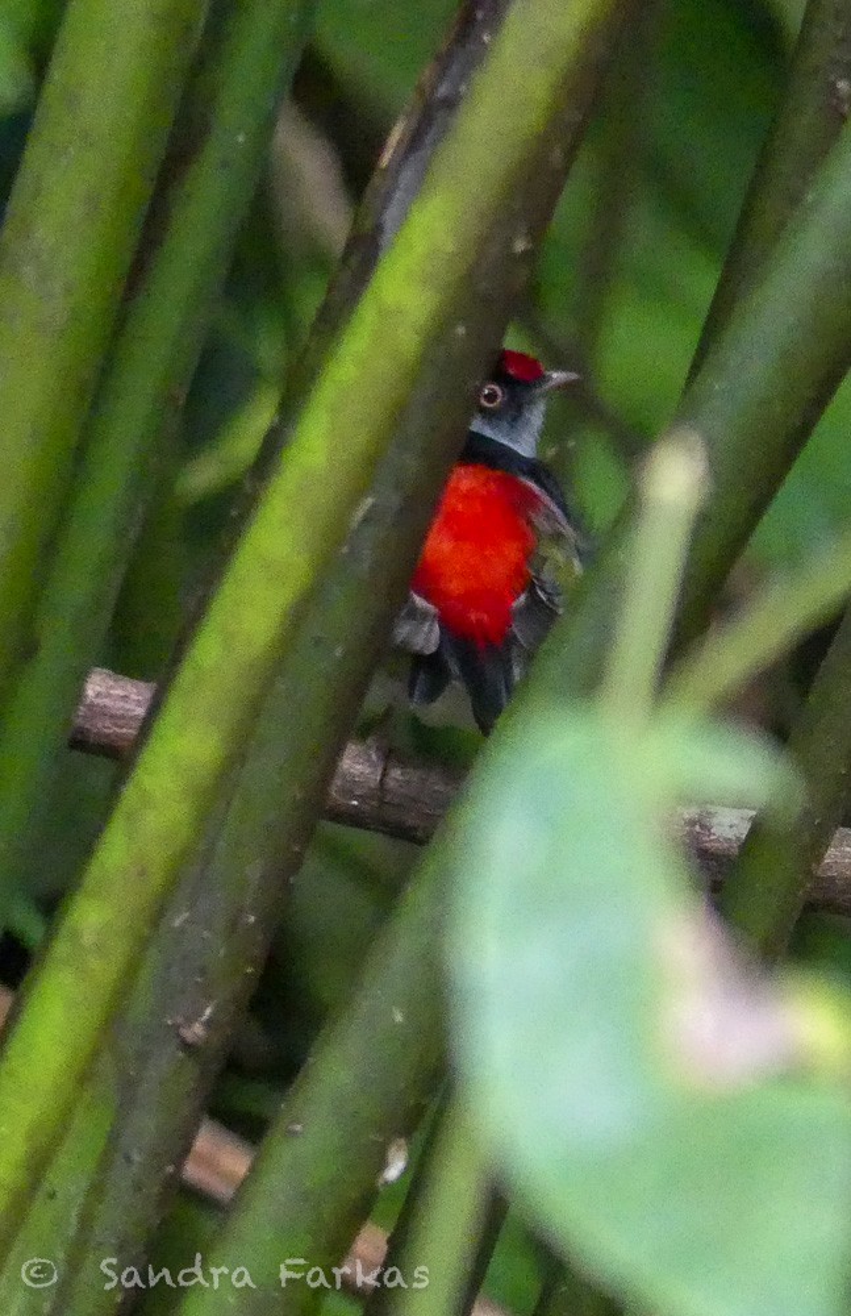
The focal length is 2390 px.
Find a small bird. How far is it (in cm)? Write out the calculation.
Pixel: (491, 550)
Endpoints: (480, 729), (530, 358)
Span in the image = √((530 - 480)² + (729 - 358)²) = 374 px
True span ≈ 9.3 cm
Distance from the camera = focal length × true span / span in the image = 2390 × 9.3 / 374 = 59.4 cm
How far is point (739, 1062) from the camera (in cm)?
25.5
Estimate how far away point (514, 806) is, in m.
0.257
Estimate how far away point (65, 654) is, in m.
0.410
